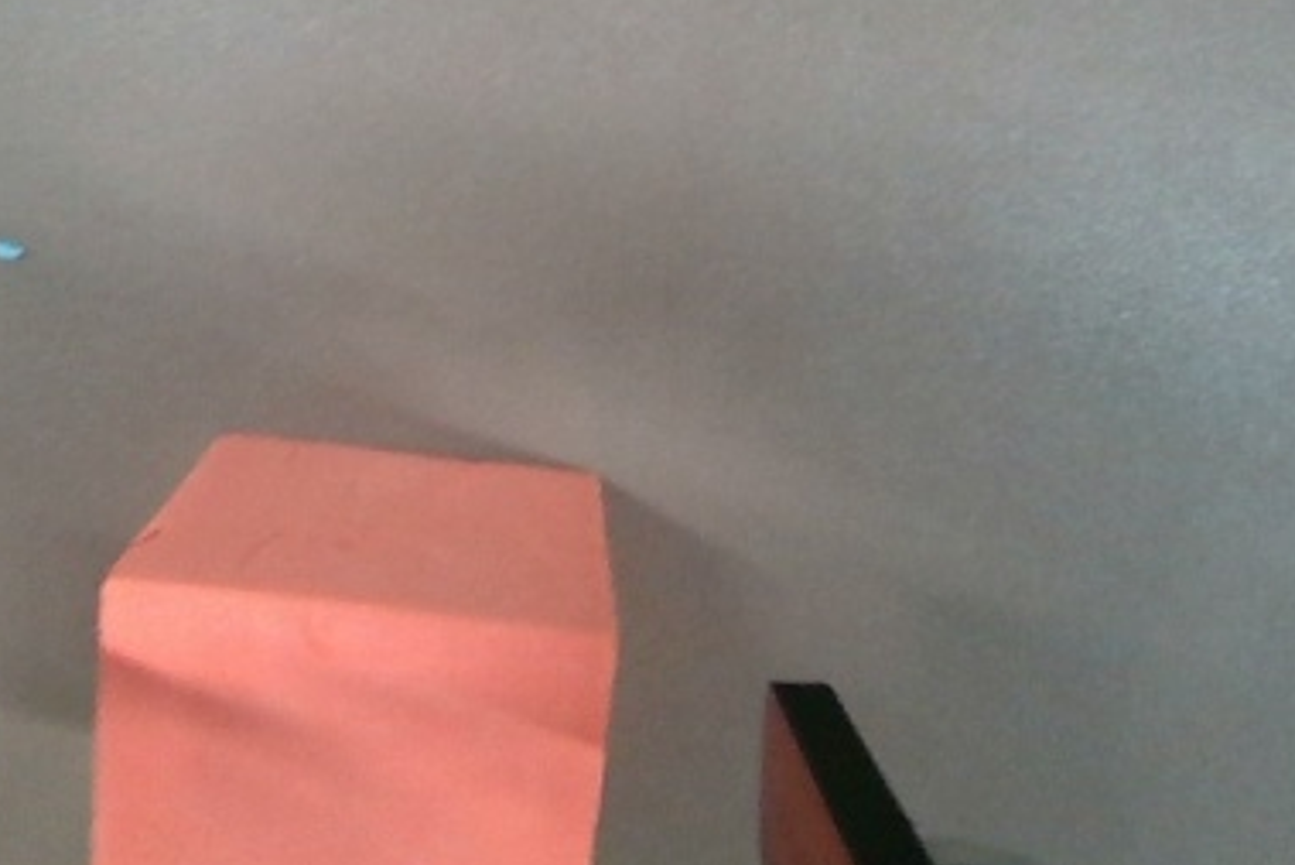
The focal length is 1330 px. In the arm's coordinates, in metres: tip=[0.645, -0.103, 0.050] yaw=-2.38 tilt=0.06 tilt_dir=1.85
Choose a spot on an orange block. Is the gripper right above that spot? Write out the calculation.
Orange block: at (350, 781)
Where the gripper would land: (375, 748)
Offset right in the picture: about -0.003 m
Offset up in the picture: about -0.001 m
Picture right, in the arm's axes = (cos(yaw), sin(yaw)) = (cos(-2.38), sin(-2.38)) = (-0.724, -0.690)
Picture up, in the arm's axes = (-sin(yaw), cos(yaw)) = (0.690, -0.724)
Move = offset right * picture right + offset up * picture up = -0.003 * (-0.724, -0.690) + (-0.001) * (0.690, -0.724) = (0.001, 0.003) m
New position = tip + move = (0.645, -0.103) + (0.001, 0.003) = (0.646, -0.100) m
Distance to move = sqrt(0.001^2 + 0.003^2) = 0.003 m
Lined up (within 0.02 m)? 0.003 < 0.02, so yes
